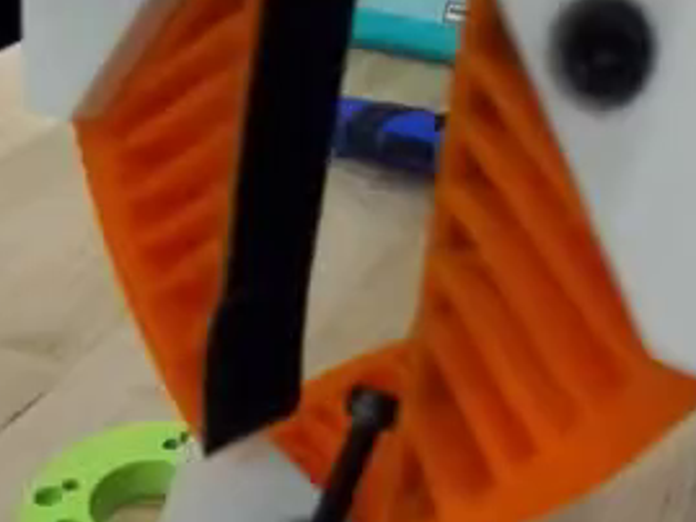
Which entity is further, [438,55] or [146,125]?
[438,55]

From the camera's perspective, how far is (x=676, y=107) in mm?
68

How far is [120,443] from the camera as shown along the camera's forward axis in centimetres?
37.9

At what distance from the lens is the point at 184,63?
0.429 ft

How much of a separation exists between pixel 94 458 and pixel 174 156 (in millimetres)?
265

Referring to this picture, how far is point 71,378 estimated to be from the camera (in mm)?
445

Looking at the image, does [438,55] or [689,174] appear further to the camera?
[438,55]

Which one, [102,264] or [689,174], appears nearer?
[689,174]

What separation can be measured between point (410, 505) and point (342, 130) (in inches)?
19.14

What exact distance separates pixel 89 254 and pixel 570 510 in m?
0.30

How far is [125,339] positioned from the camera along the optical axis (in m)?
0.47

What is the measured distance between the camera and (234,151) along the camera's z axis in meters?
0.13

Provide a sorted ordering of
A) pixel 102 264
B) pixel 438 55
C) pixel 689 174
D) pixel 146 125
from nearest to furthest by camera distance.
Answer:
pixel 689 174 → pixel 146 125 → pixel 102 264 → pixel 438 55

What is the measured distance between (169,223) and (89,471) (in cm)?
25.6

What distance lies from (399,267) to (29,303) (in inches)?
7.60

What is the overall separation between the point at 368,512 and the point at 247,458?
31 millimetres

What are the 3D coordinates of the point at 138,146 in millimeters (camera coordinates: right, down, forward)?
(-29, -16, 137)

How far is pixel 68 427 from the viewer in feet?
1.37

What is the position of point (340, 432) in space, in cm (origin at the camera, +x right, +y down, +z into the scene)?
(-0.1, 3.3, 18.0)

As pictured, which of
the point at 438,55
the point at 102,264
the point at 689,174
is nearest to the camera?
the point at 689,174

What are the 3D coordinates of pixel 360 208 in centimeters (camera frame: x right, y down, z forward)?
(0.9, -3.2, 57.6)

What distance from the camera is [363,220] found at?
56.4 centimetres

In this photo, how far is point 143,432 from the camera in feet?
1.26
